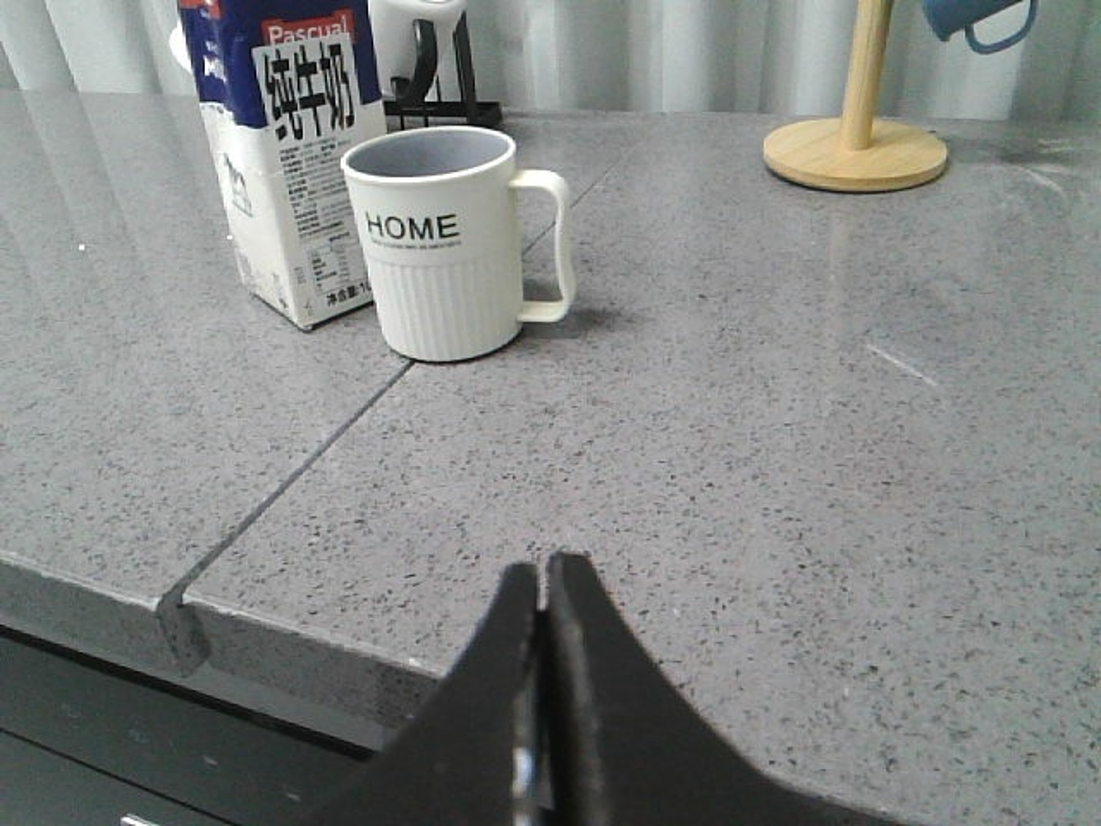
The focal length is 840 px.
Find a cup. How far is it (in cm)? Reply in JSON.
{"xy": [434, 190], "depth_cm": 36.9}
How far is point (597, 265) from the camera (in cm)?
51.1
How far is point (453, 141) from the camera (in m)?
0.426
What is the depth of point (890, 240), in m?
0.510
